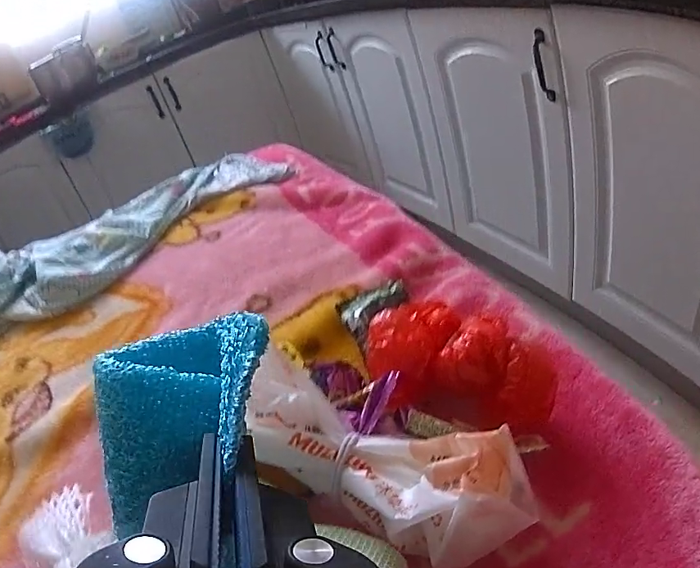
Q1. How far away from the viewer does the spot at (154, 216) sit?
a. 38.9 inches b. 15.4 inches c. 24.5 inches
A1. c

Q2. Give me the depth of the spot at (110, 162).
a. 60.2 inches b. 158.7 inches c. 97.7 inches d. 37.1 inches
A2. a

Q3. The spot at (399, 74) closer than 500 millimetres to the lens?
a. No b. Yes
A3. a

